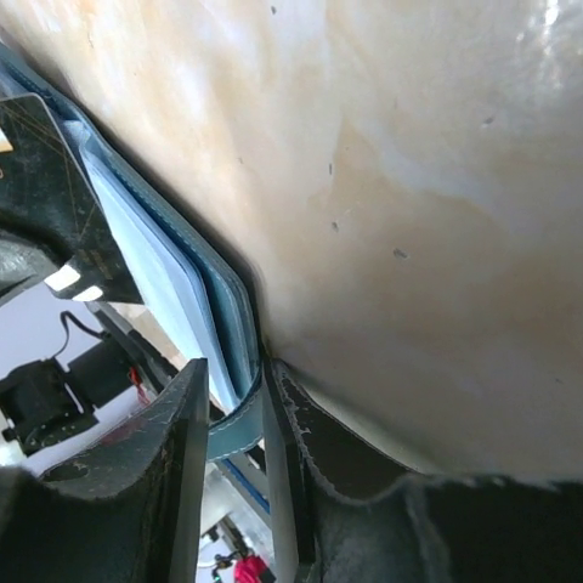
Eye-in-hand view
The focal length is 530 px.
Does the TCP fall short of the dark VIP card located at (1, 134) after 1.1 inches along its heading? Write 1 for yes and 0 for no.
1
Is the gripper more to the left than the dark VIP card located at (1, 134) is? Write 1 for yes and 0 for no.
0
